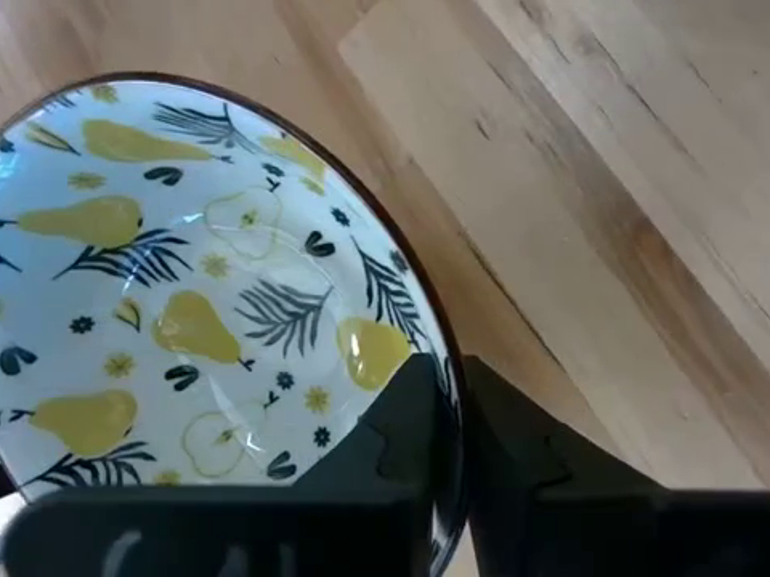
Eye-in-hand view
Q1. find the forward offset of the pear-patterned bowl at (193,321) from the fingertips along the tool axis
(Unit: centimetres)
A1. about 4.4 centimetres

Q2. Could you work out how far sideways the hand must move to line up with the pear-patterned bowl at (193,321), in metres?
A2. 0.072 metres left

